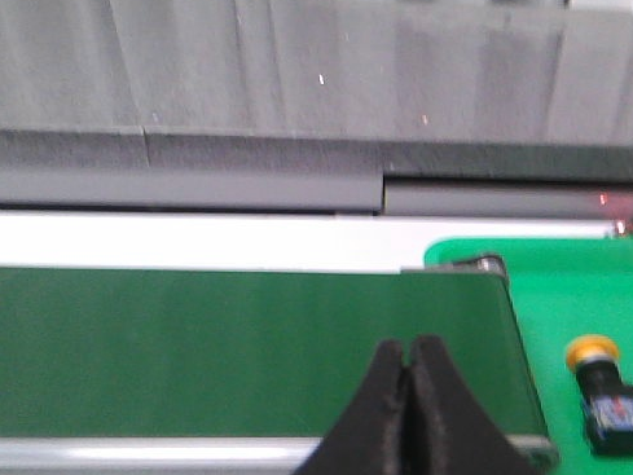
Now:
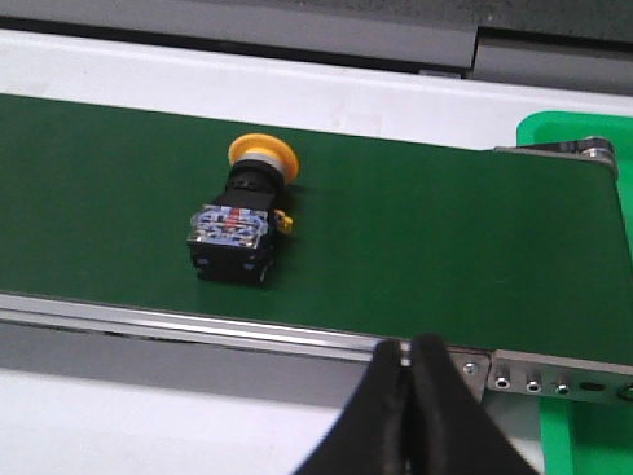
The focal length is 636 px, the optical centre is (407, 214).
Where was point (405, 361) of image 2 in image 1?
on the gripper
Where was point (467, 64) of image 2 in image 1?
[377, 204]
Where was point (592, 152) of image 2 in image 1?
[486, 267]
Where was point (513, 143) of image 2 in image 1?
[420, 266]
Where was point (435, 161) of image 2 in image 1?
[352, 286]
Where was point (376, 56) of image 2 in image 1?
[295, 206]
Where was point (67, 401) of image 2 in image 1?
out of view
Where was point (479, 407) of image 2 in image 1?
on the gripper
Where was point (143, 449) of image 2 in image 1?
out of view
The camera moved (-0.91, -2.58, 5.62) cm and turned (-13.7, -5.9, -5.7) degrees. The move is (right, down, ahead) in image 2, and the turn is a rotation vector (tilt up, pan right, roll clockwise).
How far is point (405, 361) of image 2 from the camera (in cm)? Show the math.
Match in image 1: it moves with the camera, so can't triangulate
Depth ≈ 10.2 cm
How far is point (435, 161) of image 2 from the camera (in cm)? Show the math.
Match in image 1: (352, 286)
Lens distortion: small
Without the rotation = (352, 286) rotated by (13.7, 5.9, 5.7) degrees = (419, 131)
Shift in y = 131 - 161 = -30 px
Pixels from centre = 131 - 214 = -83 px
Depth = (focal length * move down - pixels from centre * move ahead) / shift = (636 * (-2.58) - (-83) * 5.62) / (-30) = (-1640.88 - (-466.46)) / (-30) = -1174.42 / (-30) = 39.1 cm
